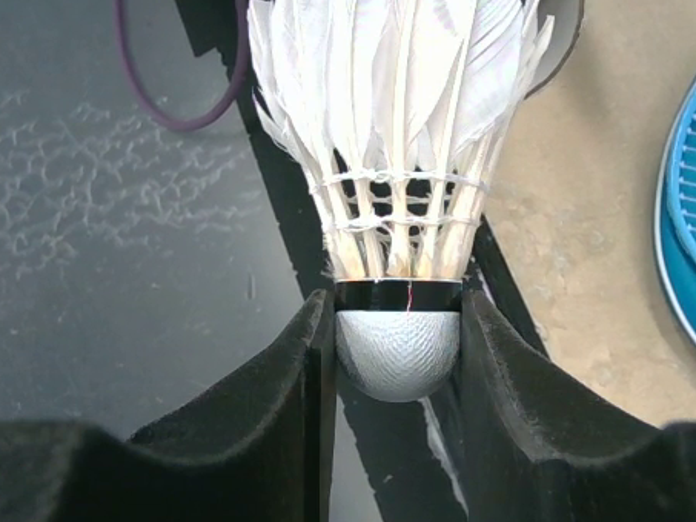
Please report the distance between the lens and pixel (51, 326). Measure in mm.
Its depth is about 503mm.
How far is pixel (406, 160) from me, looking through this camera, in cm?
Depth: 12.2cm.
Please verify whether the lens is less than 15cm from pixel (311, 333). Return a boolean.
true
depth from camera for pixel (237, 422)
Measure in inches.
3.1in or so.
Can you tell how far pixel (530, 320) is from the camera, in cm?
Approximately 38.5cm.
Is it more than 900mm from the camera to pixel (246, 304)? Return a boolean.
false
